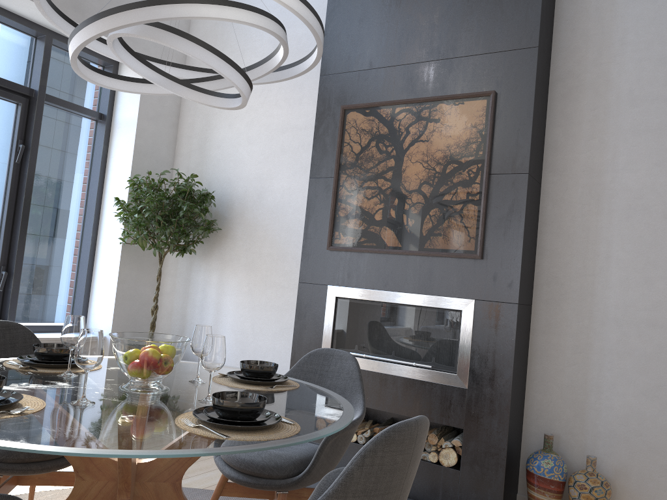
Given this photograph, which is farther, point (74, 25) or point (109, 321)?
point (109, 321)

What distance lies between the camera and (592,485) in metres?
3.01

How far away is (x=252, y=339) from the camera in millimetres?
4565

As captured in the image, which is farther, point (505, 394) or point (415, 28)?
point (415, 28)

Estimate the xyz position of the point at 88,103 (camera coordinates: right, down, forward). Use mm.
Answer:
(-2132, -1271, 5022)

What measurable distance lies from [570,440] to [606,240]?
1152 mm

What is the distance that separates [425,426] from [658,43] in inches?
114

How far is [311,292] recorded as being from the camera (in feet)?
12.9

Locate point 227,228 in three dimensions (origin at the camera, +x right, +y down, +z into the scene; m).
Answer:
(-0.89, -0.18, 4.83)

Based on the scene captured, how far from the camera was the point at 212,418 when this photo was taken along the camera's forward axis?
5.28 ft

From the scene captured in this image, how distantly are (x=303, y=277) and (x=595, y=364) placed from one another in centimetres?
189

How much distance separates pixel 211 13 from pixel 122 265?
3.50 meters

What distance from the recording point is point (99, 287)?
4927 millimetres

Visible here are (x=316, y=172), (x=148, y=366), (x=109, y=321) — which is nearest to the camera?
(x=148, y=366)

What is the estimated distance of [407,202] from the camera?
360 centimetres

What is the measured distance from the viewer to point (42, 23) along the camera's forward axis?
447 cm

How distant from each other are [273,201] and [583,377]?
256cm

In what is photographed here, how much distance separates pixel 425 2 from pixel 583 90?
1132 millimetres

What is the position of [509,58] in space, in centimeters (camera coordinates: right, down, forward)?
(103, -112, 337)

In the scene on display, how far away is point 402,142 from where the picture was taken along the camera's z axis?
12.0 feet

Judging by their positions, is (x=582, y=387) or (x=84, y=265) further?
(x=84, y=265)

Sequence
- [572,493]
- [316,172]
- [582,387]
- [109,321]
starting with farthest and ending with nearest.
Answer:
[109,321] → [316,172] → [582,387] → [572,493]

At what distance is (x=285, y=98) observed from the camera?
4651mm
